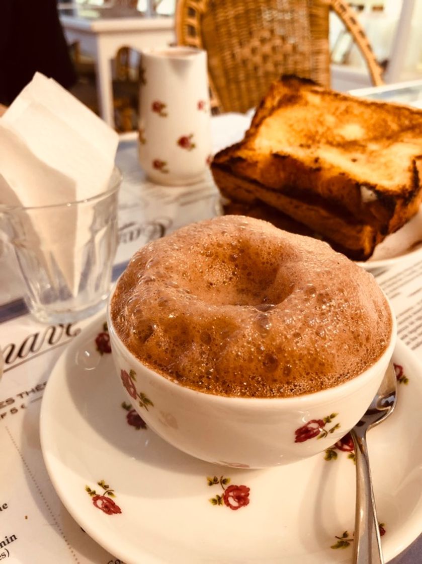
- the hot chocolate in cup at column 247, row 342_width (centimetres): 10.6
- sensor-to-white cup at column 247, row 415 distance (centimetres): 23.7
